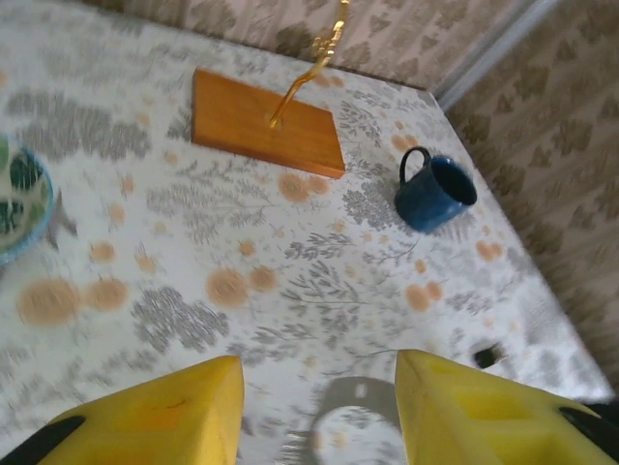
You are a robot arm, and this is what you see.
Input: how far is the patterned bowl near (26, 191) off the gripper centerline, left or right, in inches? No need to be exact. Write numbers in words.
Output: Left nine inches.
Input: How far is it, along the gripper's heading, from the fingertips to the patterned bowl, in inches? No need to be exact. Write numbers in words.
Output: Eight inches.
